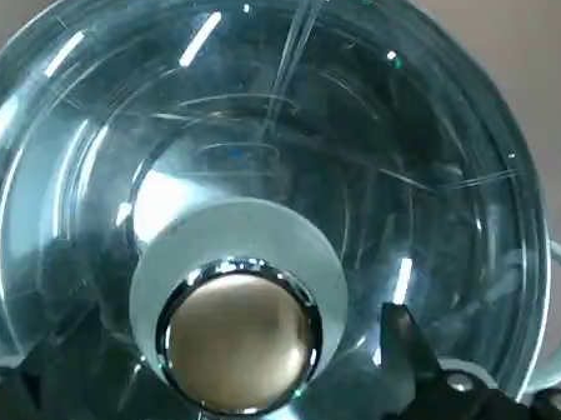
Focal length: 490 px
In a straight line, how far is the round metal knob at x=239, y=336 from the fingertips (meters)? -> ~0.030 m
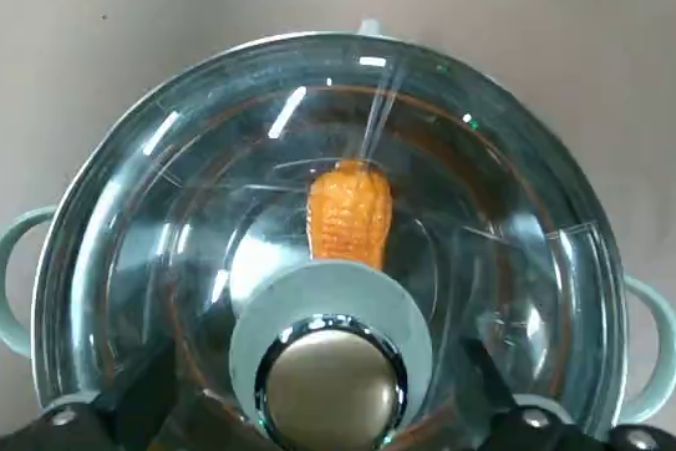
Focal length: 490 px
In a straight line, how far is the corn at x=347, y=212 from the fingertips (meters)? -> ~0.074 m
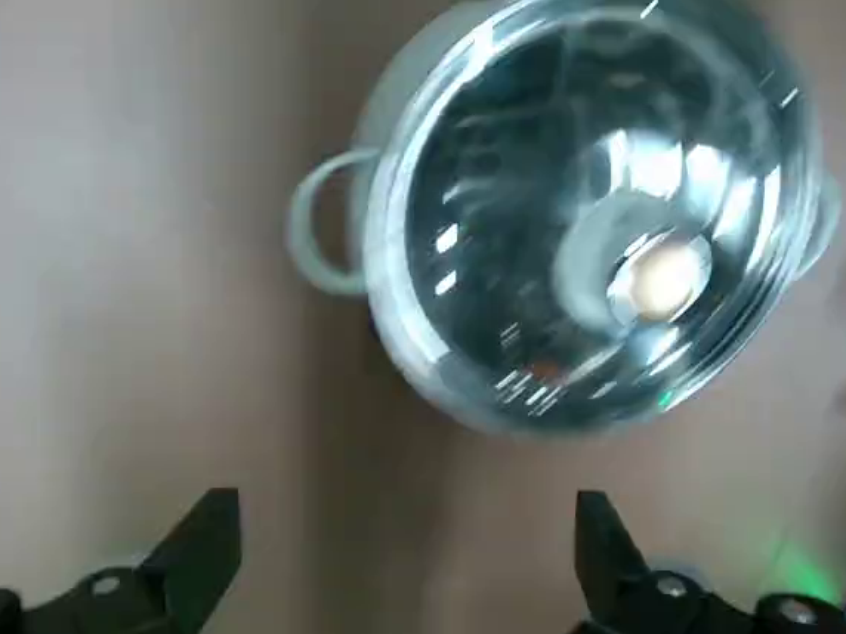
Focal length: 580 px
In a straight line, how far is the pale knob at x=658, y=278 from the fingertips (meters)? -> ~0.167 m
